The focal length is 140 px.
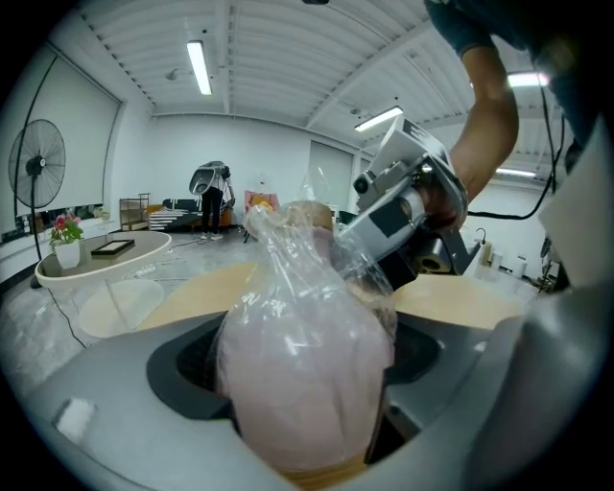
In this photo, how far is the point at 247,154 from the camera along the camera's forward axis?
2994 mm

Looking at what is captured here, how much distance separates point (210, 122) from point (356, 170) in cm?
435.5

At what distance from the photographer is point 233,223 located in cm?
327.8

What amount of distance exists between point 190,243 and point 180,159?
2290 millimetres

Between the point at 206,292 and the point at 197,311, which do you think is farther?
the point at 206,292

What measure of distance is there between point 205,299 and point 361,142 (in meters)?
5.240

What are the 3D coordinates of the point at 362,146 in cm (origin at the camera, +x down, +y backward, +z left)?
(-307.6, -388.4, -182.7)

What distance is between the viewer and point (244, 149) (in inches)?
114.98

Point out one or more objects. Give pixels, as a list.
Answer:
- pale pink container [307,325]

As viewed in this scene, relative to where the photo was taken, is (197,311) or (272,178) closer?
(197,311)

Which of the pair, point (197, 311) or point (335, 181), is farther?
point (335, 181)

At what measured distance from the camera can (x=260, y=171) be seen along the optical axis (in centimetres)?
321.0

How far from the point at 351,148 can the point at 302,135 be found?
67.28 inches

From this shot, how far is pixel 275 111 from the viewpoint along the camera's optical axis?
8.866 feet

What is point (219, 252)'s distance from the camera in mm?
1646

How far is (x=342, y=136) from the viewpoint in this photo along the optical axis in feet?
11.760

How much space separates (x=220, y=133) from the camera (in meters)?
2.597

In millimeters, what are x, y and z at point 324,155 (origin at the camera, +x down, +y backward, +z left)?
(-2586, -3857, -603)
